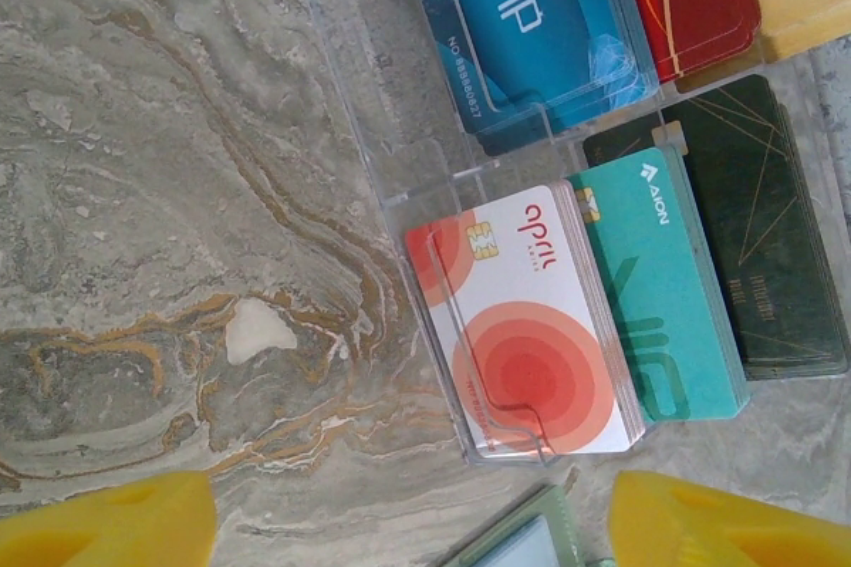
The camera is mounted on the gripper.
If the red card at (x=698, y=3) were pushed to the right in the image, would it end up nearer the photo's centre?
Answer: No
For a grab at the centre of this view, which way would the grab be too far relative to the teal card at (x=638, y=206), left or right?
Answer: Left
